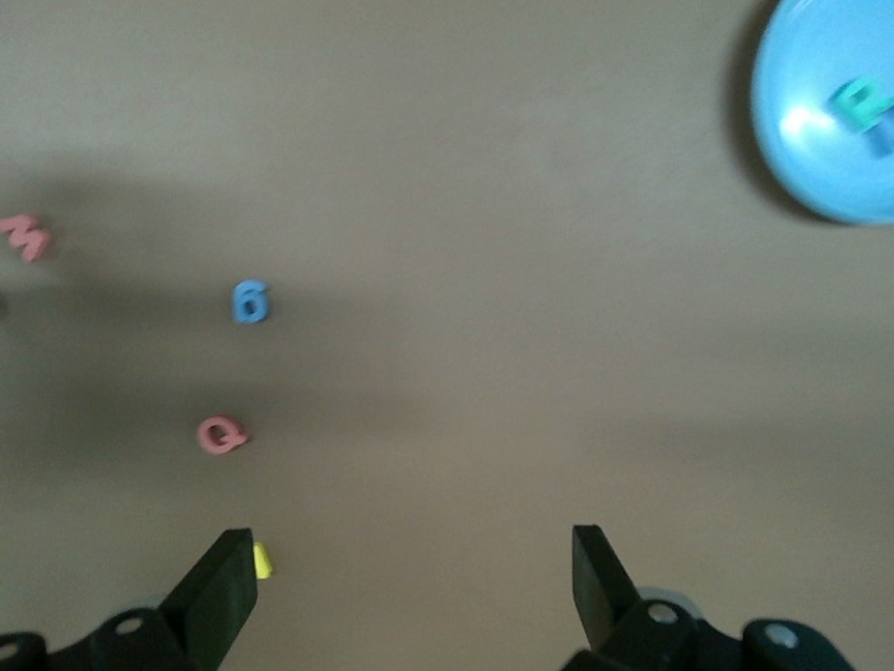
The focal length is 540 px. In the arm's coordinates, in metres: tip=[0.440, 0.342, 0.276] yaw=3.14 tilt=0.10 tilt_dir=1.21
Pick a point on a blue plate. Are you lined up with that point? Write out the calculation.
Blue plate: at (824, 69)
Where the gripper would land: (445, 340)
Error right in the image: about 0.273 m
Error up in the image: about 0.194 m
Image right, in the arm's axes = (cos(yaw), sin(yaw)) = (cos(3.14), sin(3.14)) = (-1.000, 0.002)
Image up, in the arm's axes = (-sin(yaw), cos(yaw)) = (-0.002, -1.000)
Move = error right * image right + error up * image up = 0.273 * (-1.000, 0.002) + 0.194 * (-0.002, -1.000) = (-0.273, -0.193) m
Target = tip + move = (0.440, 0.342) + (-0.273, -0.193) = (0.167, 0.149) m
Length of the move = sqrt((-0.273)^2 + (-0.193)^2) = 0.334 m
Lined up (within 0.02 m)? 0.334 >= 0.02, so no
